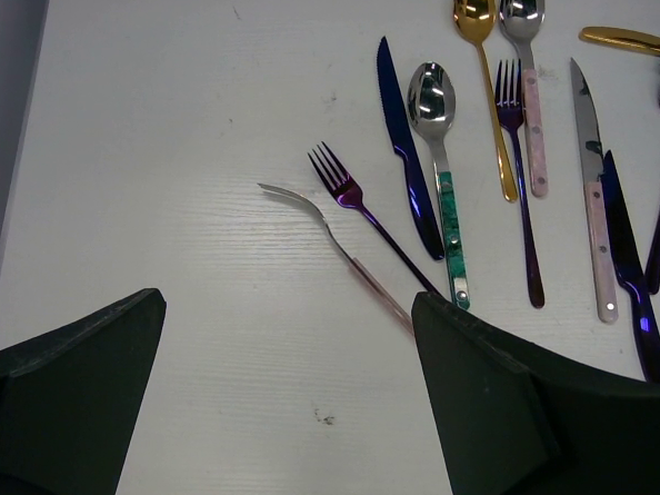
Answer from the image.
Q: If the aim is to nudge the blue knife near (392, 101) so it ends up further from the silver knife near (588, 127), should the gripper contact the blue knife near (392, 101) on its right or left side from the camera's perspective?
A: Right.
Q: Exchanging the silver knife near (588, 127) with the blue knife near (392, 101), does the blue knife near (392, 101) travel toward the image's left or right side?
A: Right.
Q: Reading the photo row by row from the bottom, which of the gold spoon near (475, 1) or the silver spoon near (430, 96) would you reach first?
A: The silver spoon.
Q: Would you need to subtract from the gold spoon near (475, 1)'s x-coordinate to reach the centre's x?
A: Yes.
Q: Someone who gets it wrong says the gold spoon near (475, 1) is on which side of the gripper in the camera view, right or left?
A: Left.
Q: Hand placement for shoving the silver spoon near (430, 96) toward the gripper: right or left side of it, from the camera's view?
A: Right.
